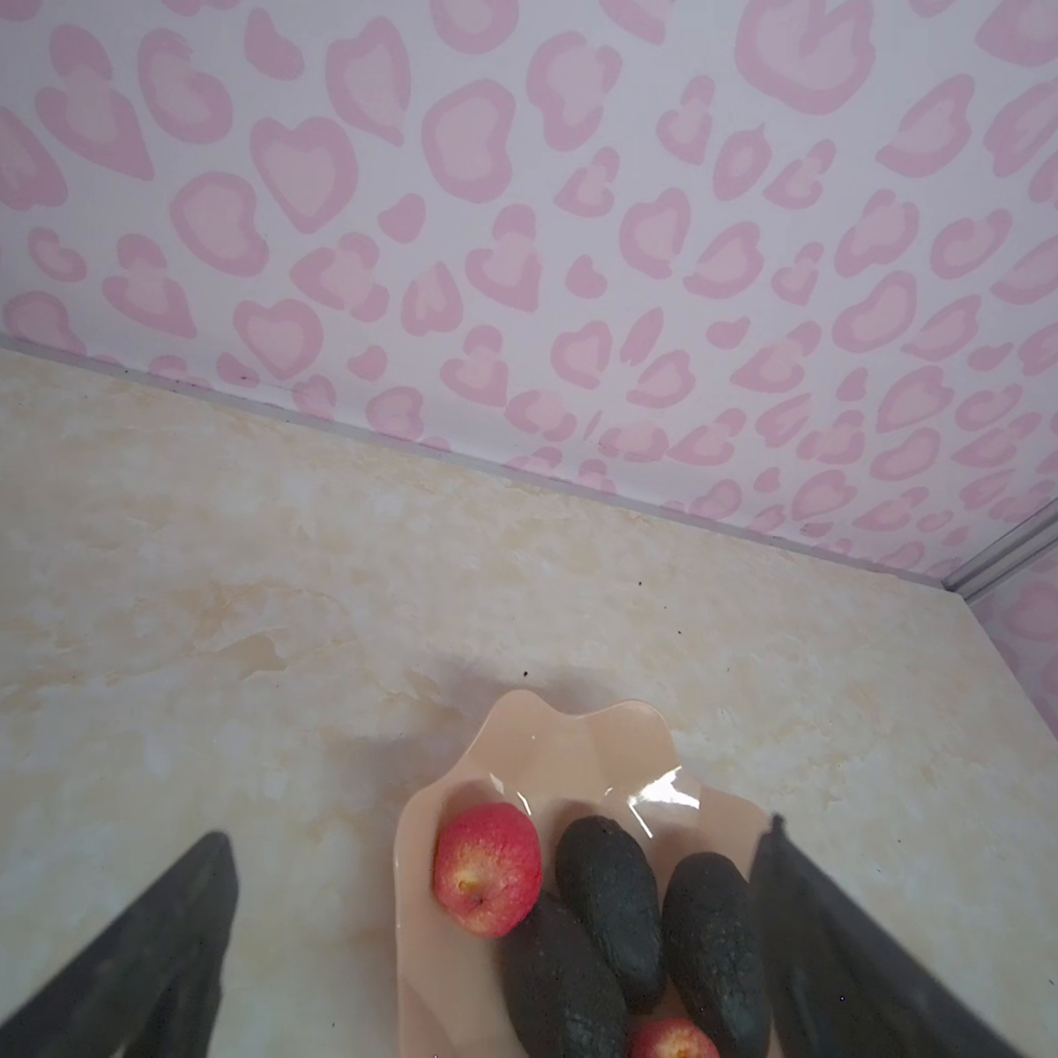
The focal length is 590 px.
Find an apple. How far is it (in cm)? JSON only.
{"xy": [488, 868], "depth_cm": 29.3}
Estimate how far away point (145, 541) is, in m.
0.411
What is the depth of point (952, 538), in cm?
75.4
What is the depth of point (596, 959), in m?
0.304
